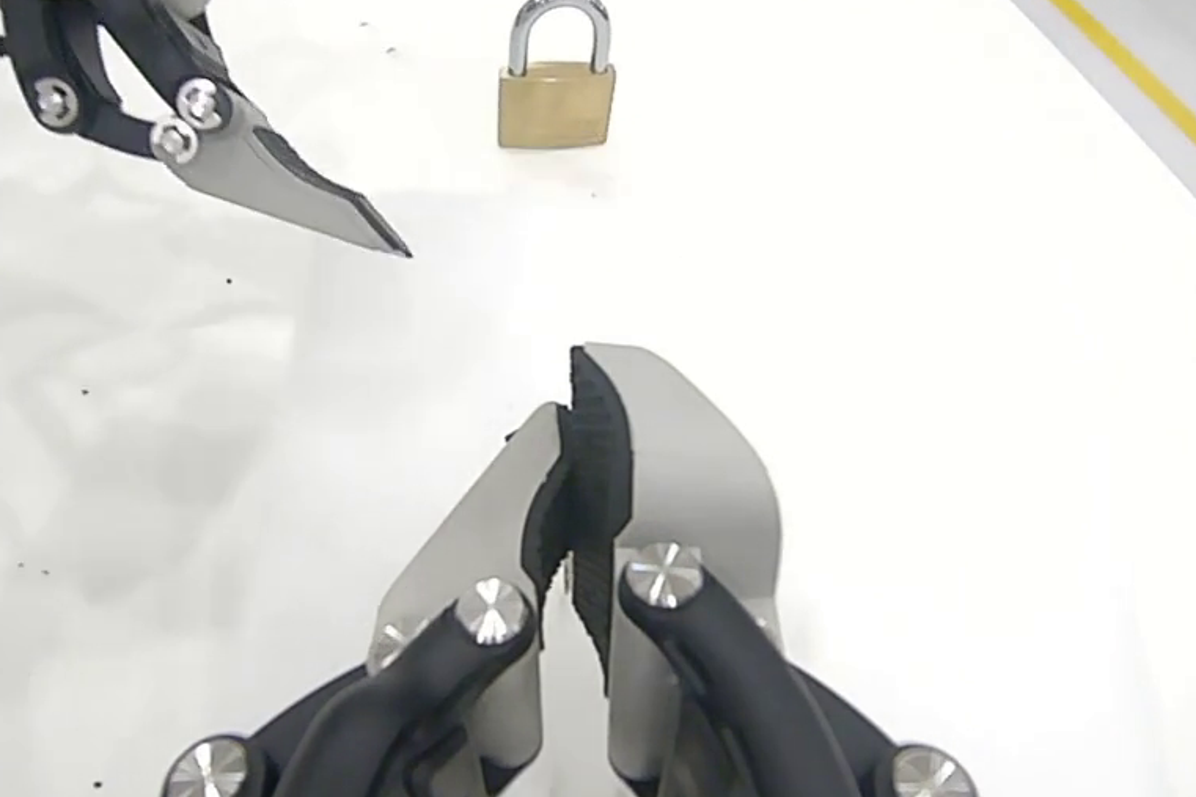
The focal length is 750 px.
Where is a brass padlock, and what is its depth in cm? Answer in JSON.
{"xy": [549, 104], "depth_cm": 29.2}
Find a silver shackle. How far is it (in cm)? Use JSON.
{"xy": [549, 0], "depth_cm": 26.2}
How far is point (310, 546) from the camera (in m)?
0.20
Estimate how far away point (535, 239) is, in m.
0.28
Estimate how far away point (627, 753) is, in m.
0.10
